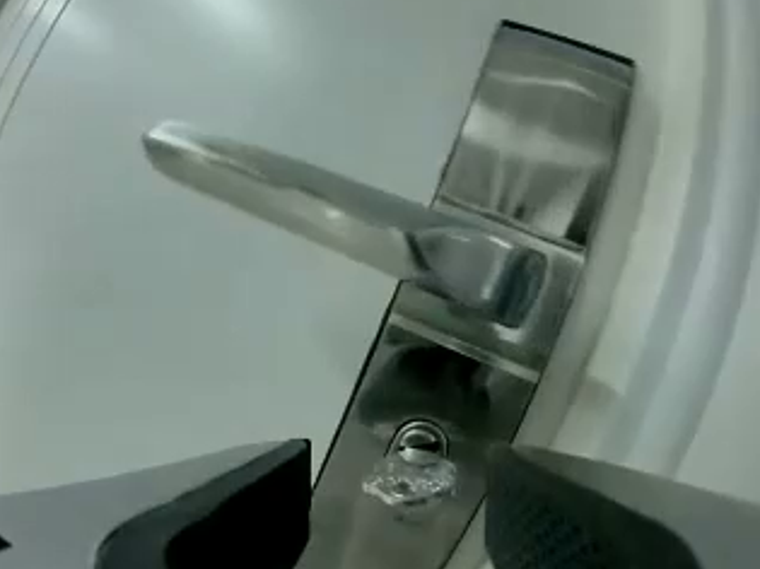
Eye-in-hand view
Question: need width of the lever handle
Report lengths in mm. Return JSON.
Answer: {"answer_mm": 20}

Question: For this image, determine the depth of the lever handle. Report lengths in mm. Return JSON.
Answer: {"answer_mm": 90}

